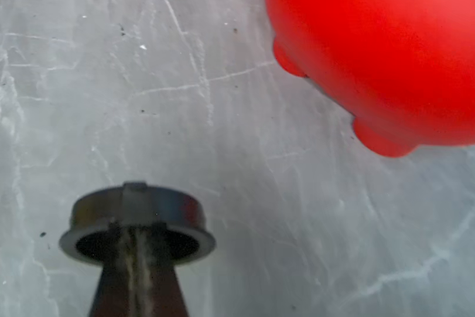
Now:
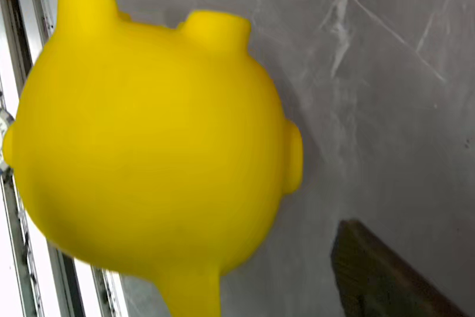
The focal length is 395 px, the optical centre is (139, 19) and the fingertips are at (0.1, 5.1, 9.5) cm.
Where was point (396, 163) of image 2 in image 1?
[63, 88]
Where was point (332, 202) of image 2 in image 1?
[9, 169]
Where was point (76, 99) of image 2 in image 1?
out of view
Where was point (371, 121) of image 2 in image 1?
[27, 64]
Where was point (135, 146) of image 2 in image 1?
out of view
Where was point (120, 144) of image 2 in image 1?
out of view
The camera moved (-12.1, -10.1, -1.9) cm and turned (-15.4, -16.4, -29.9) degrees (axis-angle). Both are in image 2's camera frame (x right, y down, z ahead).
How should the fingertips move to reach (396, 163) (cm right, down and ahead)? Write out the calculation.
Same point in image 1: (63, 88)
Lens distortion: small
Without the rotation = (63, 88) rotated by (15.4, 16.4, 29.9) degrees = (176, -32)
Parallax in x = 176 - 396 = -220 px
Pixels from centre = 176 - 139 = 37 px
Depth = (focal length · move right - pixels from centre · move ahead) / parallax = (395 · (-12.1) - 37 · (-1.9)) / (-220) = (-4779.5 - (-70.3)) / (-220) = -4709.2 / (-220) = 21.4 cm
Right of the camera ≈ 14.0 cm
Down from the camera ≈ 7.3 cm
Offset = (right, down, depth) - fingertips = (14.0, 7.3, 21.4) - (0.1, 5.1, 9.5) = (13.9, 2.2, 11.9) cm
Between the fingers? no
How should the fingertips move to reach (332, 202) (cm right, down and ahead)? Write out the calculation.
Same point in image 1: (9, 169)
Lens distortion: small
Without the rotation = (9, 169) rotated by (15.4, 16.4, 29.9) degrees = (100, 7)
Parallax in x = 100 - 332 = -232 px
Pixels from centre = 100 - 139 = -39 px
Depth = (focal length · move right - pixels from centre · move ahead) / parallax = (395 · (-12.1) - (-39) · (-1.9)) / (-232) = (-4779.5 - 74.1) / (-232) = -4853.6 / (-232) = 20.9 cm
Right of the camera ≈ 10.2 cm
Down from the camera ≈ 9.0 cm
Offset = (right, down, depth) - fingertips = (10.2, 9.0, 20.9) - (0.1, 5.1, 9.5) = (10.1, 3.9, 11.4) cm
Between the fingers? no
